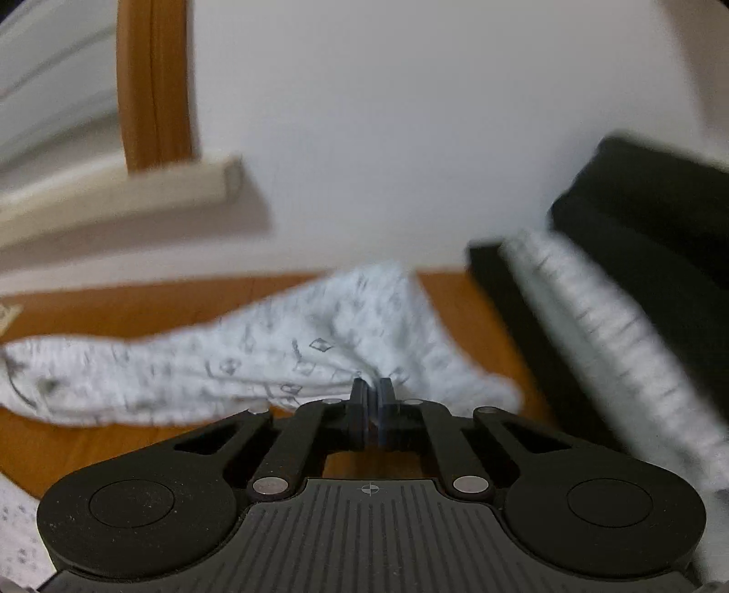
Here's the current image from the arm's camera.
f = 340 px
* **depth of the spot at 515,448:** 65 mm
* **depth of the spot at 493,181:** 266 mm
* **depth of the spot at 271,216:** 276 mm
